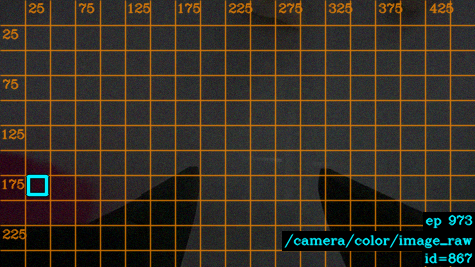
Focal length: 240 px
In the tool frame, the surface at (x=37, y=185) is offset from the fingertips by 0.124 metres to the left, 0.018 metres down and 0.020 metres forward.
